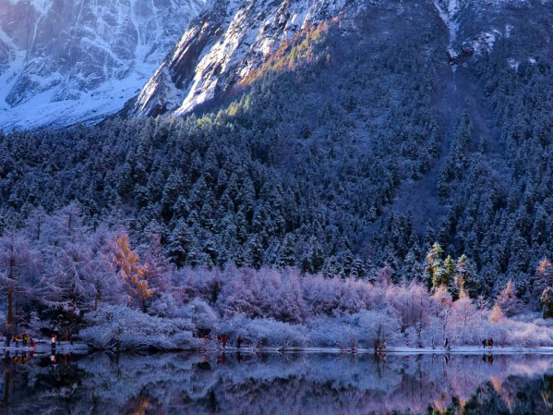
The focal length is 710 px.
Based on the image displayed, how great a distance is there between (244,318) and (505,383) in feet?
126

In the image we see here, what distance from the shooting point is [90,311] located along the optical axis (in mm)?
67668

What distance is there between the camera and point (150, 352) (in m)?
66.5

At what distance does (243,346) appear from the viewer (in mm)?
72803

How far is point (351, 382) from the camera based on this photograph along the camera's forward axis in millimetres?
39715

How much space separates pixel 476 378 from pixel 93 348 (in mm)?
37598

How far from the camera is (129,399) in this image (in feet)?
101

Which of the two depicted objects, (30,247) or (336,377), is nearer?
(336,377)

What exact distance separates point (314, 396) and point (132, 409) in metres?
9.00

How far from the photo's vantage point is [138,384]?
125 feet

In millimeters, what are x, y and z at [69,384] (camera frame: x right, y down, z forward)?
(-10502, 9017, 36426)

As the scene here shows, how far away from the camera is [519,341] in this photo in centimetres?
7892

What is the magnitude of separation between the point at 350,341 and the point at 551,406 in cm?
4351

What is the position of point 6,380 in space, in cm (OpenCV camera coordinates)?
(-1418, 909, 3778)

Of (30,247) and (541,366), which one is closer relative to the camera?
(541,366)

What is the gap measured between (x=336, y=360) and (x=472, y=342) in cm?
2675

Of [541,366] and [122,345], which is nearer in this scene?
[541,366]

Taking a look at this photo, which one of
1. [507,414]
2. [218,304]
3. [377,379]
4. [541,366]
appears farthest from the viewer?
[218,304]

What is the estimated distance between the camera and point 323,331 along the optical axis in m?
75.3

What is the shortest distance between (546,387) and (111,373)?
83.0 feet

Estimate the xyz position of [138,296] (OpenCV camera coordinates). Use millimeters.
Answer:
(-13781, 8844, 71214)

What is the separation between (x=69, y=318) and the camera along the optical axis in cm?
6884

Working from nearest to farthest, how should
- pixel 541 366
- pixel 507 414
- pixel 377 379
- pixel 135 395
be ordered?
pixel 507 414
pixel 135 395
pixel 377 379
pixel 541 366
